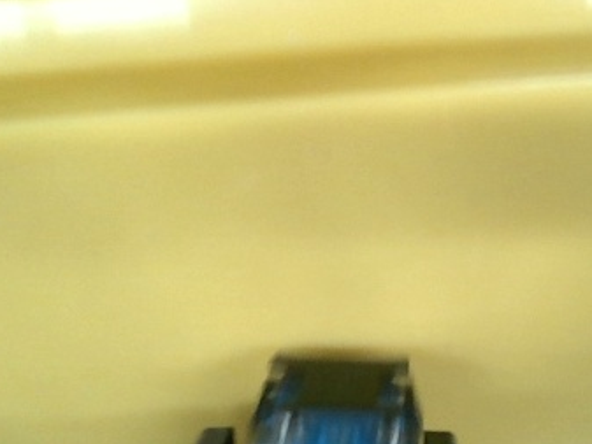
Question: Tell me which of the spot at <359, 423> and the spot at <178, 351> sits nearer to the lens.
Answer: The spot at <359, 423>.

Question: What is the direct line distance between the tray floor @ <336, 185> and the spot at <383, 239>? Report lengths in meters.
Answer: 0.018 metres.

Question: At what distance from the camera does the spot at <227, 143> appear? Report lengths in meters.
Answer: 0.159 metres.

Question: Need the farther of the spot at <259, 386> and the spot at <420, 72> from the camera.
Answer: The spot at <259, 386>.

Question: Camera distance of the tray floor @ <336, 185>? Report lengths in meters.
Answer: 0.160 metres.

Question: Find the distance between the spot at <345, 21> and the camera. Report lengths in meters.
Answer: 0.140 metres.

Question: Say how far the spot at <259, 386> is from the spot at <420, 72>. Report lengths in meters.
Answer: 0.087 metres.

